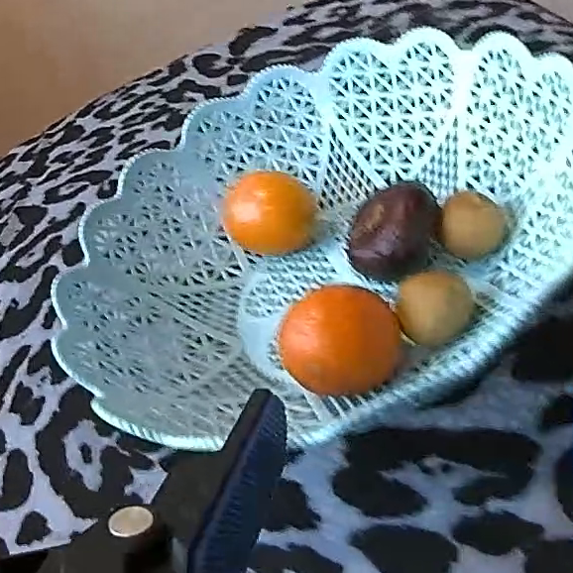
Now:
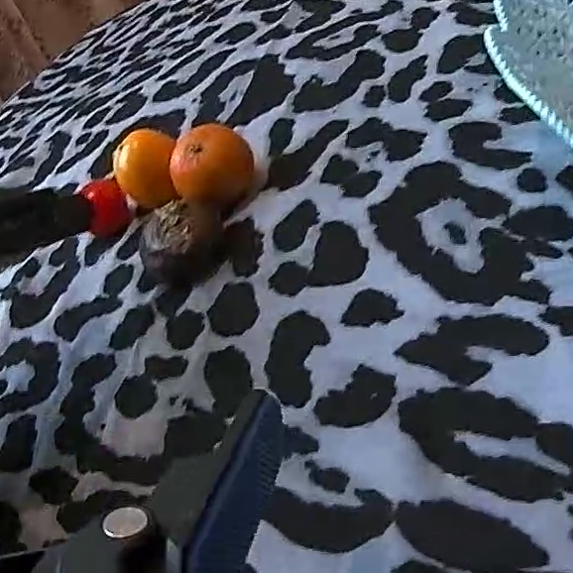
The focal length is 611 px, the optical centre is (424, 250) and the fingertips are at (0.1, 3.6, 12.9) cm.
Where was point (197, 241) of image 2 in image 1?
out of view
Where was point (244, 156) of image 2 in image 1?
out of view
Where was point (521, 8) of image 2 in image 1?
[113, 229]
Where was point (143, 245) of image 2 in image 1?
out of view
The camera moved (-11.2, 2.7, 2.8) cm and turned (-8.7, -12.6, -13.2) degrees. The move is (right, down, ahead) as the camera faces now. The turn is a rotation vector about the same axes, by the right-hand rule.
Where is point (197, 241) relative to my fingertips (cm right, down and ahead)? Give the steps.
Same point in image 1: out of view, so can't triangulate
Estimated depth ≈ 23.9 cm
Right of the camera ≈ -9.3 cm
Down from the camera ≈ -0.4 cm
Offset = (right, down, depth) - fingertips = (-9.3, -0.4, 23.9) - (0.1, 3.6, 12.9) = (-9.4, -4.0, 11.0) cm
Between the fingers? no
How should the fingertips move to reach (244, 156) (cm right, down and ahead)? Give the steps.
Same point in image 1: out of view, so can't triangulate
Estimated depth ≈ 26.9 cm
Right of the camera ≈ -8.2 cm
Down from the camera ≈ -4.3 cm
Offset = (right, down, depth) - fingertips = (-8.2, -4.3, 26.9) - (0.1, 3.6, 12.9) = (-8.3, -7.9, 14.0) cm
Between the fingers? no
